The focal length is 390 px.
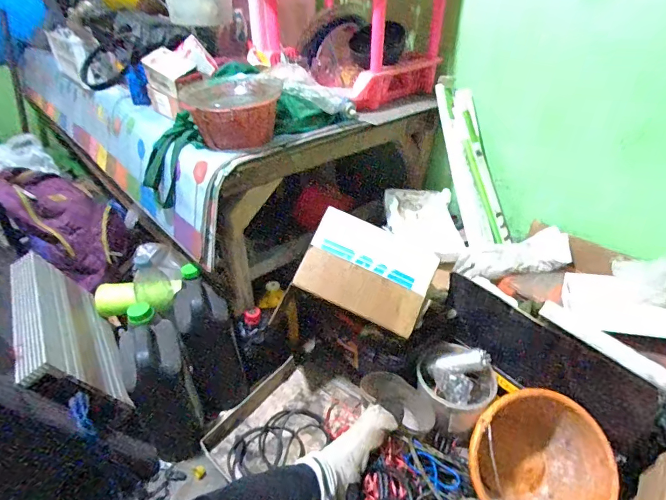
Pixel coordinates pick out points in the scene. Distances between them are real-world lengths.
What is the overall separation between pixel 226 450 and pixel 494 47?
1.19 metres

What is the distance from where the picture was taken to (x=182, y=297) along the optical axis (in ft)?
2.92

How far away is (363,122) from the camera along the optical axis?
0.94 m

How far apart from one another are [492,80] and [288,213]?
65.2cm

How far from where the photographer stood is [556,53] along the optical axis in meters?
0.93

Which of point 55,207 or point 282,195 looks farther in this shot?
point 55,207

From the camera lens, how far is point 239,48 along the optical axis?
1.19 metres

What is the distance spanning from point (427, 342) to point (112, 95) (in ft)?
3.75

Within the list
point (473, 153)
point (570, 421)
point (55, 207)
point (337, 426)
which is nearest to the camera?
point (570, 421)

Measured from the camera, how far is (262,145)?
2.643 feet

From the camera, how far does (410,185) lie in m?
1.20

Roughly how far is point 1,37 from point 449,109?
6.310 ft

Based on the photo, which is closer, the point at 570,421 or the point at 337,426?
the point at 570,421

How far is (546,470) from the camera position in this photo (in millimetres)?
818

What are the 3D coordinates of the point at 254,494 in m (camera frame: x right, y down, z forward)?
(-0.118, 0.369, 0.590)

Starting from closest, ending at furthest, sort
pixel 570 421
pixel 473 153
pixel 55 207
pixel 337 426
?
pixel 570 421, pixel 337 426, pixel 473 153, pixel 55 207

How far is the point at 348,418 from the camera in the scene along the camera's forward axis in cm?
93.7

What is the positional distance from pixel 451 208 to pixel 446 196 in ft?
0.14

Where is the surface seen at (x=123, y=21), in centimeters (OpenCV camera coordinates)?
(-50.8, -55.4, 94.9)

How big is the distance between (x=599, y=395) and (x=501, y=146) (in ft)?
2.19

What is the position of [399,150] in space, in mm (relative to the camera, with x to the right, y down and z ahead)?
(187, -280, 1099)

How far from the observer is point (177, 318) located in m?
0.86

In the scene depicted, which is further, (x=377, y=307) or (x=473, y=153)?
(x=473, y=153)
